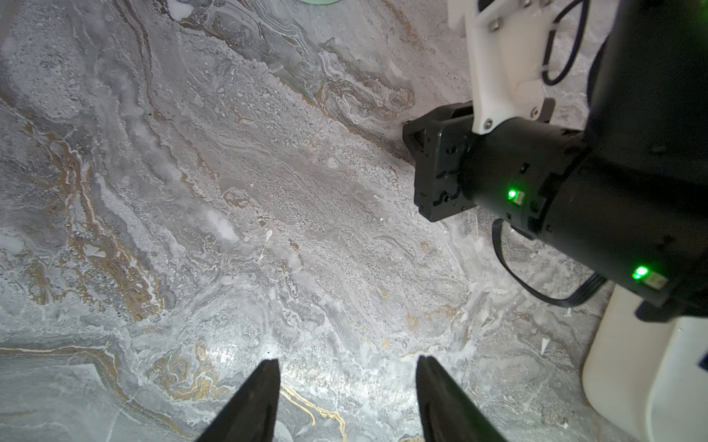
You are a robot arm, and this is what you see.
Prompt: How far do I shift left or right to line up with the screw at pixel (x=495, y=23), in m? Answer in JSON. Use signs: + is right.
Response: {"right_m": 0.076}

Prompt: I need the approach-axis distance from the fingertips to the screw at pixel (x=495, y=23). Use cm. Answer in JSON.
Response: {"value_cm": 9.7}

